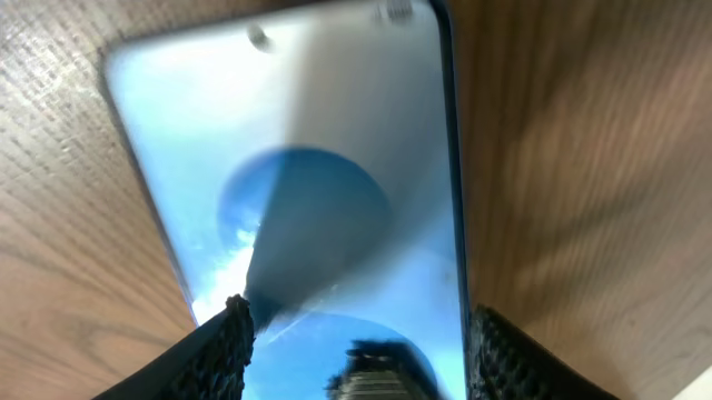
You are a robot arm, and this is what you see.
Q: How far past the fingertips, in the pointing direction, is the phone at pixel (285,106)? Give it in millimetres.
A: 51 millimetres.
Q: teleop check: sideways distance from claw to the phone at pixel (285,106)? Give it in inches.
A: 0.9 inches left.
